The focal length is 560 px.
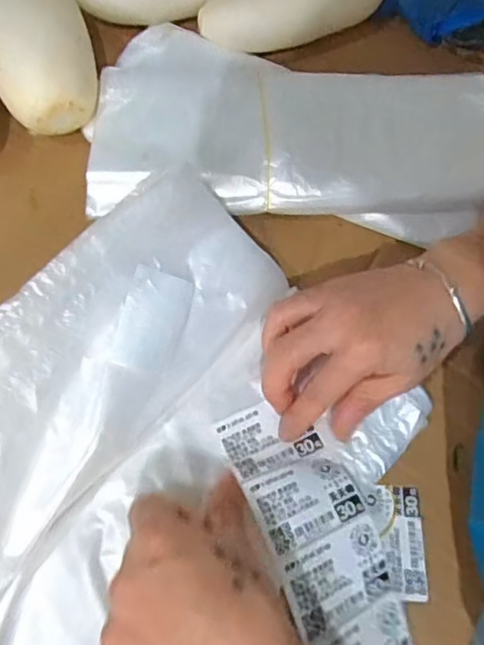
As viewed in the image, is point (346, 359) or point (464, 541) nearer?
point (346, 359)

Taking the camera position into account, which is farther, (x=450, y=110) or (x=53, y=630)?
(x=450, y=110)

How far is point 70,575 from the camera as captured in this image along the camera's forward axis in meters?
0.33

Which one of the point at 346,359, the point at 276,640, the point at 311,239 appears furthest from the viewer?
the point at 311,239

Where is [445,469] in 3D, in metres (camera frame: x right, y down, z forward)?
(0.126, 0.088, 0.371)

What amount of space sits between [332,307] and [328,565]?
13.4cm

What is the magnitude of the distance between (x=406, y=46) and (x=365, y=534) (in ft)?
1.25

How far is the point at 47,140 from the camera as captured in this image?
403 millimetres

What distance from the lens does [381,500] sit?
364mm

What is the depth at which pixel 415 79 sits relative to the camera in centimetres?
40.7

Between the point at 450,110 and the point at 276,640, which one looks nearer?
the point at 276,640

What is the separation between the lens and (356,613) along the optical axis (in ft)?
1.06

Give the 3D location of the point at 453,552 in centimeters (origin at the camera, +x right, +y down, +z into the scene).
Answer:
(12.5, 13.2, 36.0)

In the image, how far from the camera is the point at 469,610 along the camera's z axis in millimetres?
353

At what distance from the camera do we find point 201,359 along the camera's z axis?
0.35 m

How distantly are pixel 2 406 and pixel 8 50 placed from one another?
0.781 feet

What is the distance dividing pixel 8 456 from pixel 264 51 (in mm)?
354

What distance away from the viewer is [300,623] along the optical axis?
1.016ft

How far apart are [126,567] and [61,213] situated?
0.24 metres

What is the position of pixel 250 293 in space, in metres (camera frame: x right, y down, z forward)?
(0.005, -0.021, 0.365)

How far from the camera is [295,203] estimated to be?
1.257 ft

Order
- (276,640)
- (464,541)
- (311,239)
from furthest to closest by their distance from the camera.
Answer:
(311,239)
(464,541)
(276,640)

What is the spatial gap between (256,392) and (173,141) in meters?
0.18
